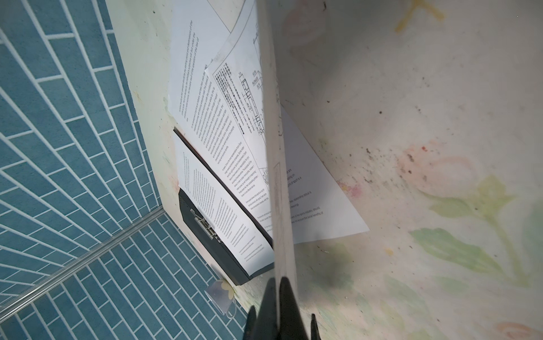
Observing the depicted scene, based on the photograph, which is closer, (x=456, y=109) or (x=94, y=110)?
(x=456, y=109)

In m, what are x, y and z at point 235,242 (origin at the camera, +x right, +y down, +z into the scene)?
(-0.094, 0.145, 0.453)

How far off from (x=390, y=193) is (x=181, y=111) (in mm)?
317

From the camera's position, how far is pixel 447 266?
150 mm

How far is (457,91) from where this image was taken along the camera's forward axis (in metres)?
0.101

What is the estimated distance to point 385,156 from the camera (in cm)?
14.1

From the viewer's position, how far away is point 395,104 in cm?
12.2

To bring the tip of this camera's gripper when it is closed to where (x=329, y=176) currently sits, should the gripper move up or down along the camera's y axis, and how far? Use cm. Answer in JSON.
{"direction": "up", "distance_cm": 5.1}

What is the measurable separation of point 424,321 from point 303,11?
283mm

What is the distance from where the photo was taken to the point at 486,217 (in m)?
0.119

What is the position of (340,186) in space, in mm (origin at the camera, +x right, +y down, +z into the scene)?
(62, 8, 180)

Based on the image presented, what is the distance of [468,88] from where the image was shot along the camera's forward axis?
0.098 m

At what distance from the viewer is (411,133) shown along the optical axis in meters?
0.123

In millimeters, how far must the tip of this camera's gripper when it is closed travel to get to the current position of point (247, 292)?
640

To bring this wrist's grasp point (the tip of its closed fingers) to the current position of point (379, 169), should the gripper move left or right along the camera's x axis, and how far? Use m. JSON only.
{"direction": "right", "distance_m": 0.082}

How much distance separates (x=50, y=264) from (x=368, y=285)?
101.9 centimetres

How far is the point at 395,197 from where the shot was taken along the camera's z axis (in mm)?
151

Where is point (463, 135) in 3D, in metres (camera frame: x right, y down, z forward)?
(0.107, -0.023, 0.108)

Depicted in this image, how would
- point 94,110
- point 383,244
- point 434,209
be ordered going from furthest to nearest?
point 94,110, point 383,244, point 434,209

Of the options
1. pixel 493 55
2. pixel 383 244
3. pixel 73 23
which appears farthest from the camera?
pixel 73 23

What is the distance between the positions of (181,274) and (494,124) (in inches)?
41.32

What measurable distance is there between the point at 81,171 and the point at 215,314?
723mm

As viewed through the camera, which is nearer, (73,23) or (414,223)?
(414,223)

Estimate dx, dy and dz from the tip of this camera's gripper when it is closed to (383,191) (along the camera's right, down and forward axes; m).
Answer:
(0.089, -0.040, 0.061)

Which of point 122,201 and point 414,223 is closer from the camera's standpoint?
point 414,223

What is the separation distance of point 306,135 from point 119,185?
0.740m

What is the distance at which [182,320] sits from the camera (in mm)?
803
